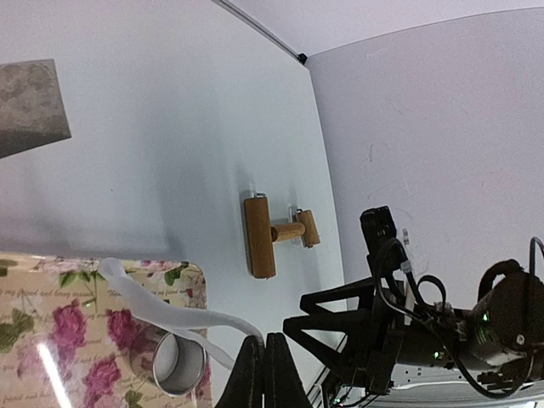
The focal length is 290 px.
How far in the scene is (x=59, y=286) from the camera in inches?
6.50

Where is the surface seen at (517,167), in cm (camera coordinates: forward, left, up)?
(50.2, -59.7, 7.5)

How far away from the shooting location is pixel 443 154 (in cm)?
59.8

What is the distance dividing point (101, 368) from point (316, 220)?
49.1cm

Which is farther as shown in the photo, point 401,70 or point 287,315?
point 401,70

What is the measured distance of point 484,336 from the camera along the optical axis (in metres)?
0.14

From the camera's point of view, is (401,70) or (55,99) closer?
(55,99)

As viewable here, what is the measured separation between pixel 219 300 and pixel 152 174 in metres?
0.16

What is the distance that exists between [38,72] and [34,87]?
0.53 inches

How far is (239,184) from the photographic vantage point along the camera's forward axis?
38.1 cm

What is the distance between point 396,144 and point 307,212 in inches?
13.23

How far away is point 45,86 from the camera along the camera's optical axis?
0.17 m

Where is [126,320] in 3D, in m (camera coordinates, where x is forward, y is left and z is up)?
(0.207, 0.115, -0.101)

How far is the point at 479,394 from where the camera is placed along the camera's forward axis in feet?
1.77

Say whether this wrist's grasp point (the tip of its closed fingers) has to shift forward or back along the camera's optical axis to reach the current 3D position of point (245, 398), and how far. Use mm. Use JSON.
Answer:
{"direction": "back", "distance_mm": 35}

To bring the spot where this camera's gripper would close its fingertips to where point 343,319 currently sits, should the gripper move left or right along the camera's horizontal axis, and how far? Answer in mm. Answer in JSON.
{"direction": "right", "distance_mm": 62}

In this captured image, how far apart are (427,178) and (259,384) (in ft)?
2.25

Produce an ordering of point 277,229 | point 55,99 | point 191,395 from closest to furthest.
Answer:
point 55,99 → point 191,395 → point 277,229

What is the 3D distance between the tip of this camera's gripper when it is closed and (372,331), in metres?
0.14

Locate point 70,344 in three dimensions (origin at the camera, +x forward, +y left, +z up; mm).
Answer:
(159, 142, -106)

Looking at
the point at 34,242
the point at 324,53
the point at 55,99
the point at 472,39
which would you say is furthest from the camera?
the point at 324,53

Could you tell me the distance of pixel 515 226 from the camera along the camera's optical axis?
1.671ft

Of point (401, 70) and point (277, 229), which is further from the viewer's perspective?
point (401, 70)

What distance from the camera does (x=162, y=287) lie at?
24.8 cm

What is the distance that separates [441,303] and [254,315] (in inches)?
9.39

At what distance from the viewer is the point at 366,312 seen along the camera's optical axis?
0.21m

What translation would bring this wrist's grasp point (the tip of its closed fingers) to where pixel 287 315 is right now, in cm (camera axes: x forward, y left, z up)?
(34.6, -3.6, -13.6)
